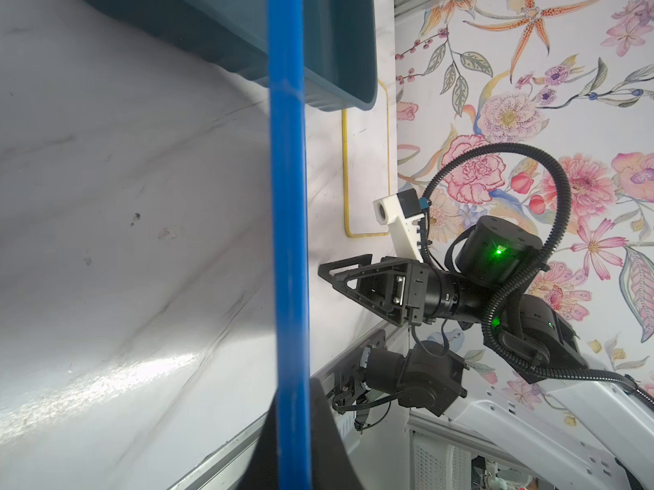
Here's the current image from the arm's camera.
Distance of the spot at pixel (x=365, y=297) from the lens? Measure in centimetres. 29.7 cm
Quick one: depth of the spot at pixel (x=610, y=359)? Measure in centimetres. 59.4 cm
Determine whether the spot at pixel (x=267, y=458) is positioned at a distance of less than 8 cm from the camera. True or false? true
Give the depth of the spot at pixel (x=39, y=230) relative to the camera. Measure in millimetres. 133 mm
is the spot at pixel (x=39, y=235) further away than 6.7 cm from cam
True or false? true
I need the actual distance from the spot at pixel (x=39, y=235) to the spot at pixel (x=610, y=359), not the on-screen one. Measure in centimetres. 86.8 cm
